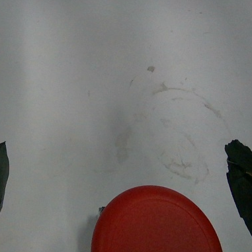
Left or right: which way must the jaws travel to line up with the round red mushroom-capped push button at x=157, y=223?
Right
